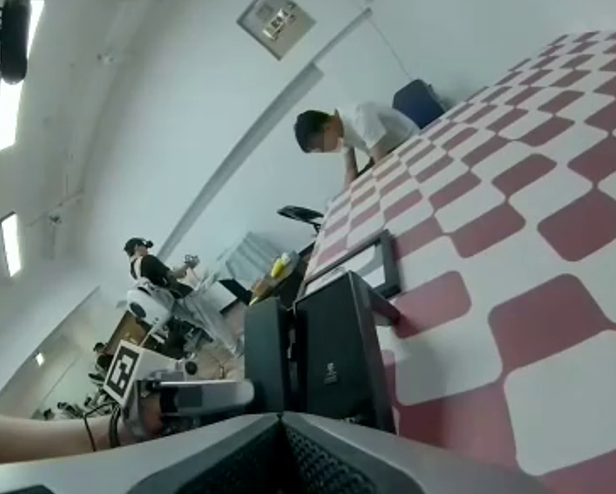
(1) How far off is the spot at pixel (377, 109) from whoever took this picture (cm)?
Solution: 142 cm or so.
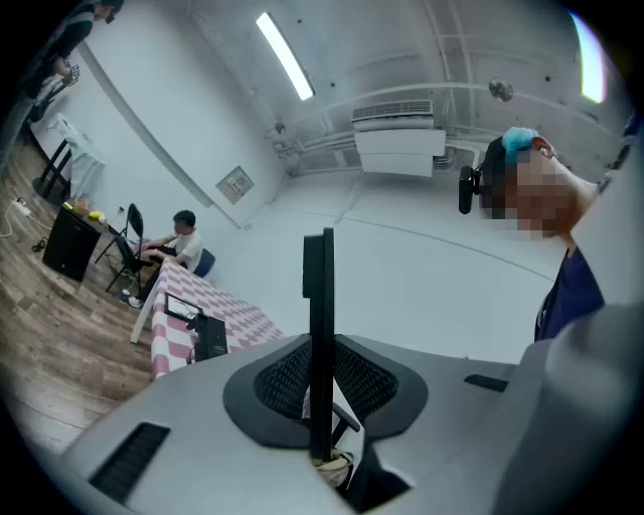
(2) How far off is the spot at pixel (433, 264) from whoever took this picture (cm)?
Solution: 104 cm or so.
